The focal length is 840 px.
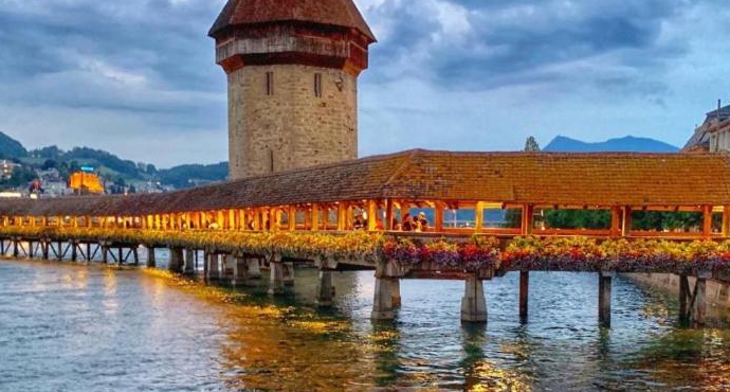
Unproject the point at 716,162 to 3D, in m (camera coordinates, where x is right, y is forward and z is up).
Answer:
(11.07, 26.82, 1.06)

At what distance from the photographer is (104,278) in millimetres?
51181

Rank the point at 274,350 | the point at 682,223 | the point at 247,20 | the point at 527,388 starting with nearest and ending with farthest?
the point at 527,388 < the point at 274,350 < the point at 682,223 < the point at 247,20

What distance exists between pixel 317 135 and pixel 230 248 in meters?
17.0

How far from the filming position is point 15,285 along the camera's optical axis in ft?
151

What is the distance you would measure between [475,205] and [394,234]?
3.49 meters

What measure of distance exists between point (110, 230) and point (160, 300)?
29.5m

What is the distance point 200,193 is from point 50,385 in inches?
1177

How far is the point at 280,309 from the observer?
111 feet

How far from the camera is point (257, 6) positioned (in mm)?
55665

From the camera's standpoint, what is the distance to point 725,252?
25.4 m

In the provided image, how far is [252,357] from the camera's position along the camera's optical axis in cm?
2288

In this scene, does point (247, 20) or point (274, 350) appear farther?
point (247, 20)

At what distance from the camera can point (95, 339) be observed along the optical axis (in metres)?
26.5

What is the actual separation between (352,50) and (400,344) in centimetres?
3651

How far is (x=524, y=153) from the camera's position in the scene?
27.7 meters

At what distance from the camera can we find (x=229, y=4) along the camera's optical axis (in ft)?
196

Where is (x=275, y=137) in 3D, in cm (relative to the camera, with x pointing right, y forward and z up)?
(-600, 5636, 394)

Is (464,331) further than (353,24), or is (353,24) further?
(353,24)

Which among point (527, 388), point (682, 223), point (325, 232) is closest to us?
point (527, 388)

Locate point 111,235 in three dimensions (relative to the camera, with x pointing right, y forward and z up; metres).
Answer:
(-19.46, 64.57, -3.04)

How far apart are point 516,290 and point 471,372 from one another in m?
24.5

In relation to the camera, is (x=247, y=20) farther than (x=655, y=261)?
Yes
